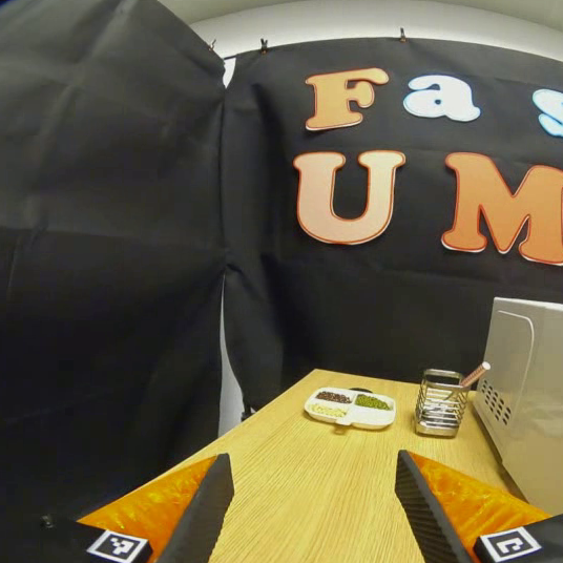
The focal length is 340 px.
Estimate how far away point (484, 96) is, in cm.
69.5
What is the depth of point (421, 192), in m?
0.782
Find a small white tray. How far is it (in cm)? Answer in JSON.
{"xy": [357, 415], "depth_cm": 50.2}
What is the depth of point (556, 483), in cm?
21.2
